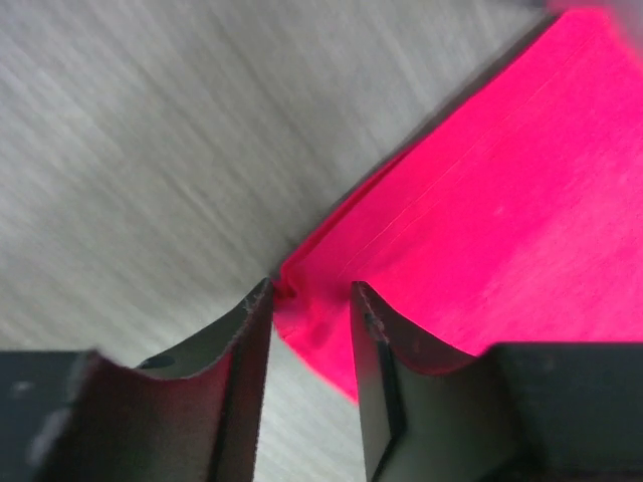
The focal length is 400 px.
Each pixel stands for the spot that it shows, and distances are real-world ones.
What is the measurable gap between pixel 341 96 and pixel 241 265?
0.069 metres

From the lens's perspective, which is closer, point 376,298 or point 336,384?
point 376,298

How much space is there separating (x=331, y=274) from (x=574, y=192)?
4.14 inches

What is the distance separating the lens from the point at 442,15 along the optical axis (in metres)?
0.128

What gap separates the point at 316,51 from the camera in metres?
0.125

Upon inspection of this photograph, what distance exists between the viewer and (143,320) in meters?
0.148

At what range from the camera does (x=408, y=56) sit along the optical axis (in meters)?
0.131

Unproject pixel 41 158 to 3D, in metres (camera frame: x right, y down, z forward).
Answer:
(-0.088, -0.027, 0.122)

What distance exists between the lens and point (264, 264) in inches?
5.84

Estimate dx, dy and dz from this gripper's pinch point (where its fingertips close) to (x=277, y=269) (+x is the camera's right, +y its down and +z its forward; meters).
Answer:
(-0.014, -0.008, 0.001)

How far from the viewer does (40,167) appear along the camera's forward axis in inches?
4.84

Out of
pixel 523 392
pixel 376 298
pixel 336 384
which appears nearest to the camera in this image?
pixel 523 392

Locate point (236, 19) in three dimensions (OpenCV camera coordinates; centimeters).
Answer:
(-2.6, -6.8, 11.8)

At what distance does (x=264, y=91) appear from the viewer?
0.127 m

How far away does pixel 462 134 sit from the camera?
14.3 cm

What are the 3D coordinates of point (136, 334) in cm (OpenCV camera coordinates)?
(-7.1, 3.5, 14.9)

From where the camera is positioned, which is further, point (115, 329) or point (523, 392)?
point (115, 329)

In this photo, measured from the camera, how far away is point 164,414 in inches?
1.95

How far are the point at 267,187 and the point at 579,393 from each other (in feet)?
0.387

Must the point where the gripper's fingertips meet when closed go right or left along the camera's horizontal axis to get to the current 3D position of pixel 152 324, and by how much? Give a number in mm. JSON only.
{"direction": "left", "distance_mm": 61}

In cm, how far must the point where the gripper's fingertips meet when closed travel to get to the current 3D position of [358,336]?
3.1

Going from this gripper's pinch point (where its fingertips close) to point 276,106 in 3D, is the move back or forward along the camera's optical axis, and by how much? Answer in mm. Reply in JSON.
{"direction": "back", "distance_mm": 20}

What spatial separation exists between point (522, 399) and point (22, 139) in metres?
0.146

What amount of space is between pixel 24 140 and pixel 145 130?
3.6 cm

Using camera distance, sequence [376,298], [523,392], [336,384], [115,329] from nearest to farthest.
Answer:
[523,392] → [376,298] → [115,329] → [336,384]

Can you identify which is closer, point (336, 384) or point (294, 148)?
point (294, 148)

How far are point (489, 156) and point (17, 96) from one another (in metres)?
0.156
